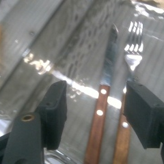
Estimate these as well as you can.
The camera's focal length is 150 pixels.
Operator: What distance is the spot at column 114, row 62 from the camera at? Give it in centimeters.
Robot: About 21.2 cm
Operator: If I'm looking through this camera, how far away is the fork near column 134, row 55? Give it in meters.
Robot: About 0.211 m
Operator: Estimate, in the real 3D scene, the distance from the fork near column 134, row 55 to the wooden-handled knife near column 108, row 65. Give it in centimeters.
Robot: About 3.9 cm
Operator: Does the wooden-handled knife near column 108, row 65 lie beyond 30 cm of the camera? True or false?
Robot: False
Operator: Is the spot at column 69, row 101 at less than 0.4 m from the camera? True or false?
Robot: True
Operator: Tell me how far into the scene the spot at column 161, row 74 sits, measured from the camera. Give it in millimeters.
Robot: About 197 mm
